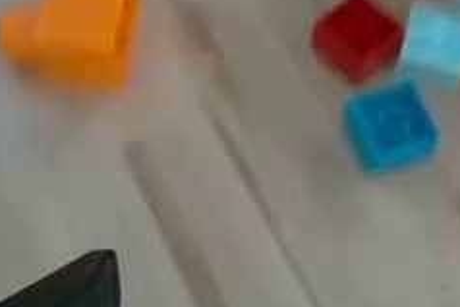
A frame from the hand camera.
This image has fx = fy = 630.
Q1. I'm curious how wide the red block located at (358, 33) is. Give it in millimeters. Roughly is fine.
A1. 36

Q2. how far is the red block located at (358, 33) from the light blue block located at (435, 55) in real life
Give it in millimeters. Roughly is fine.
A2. 38

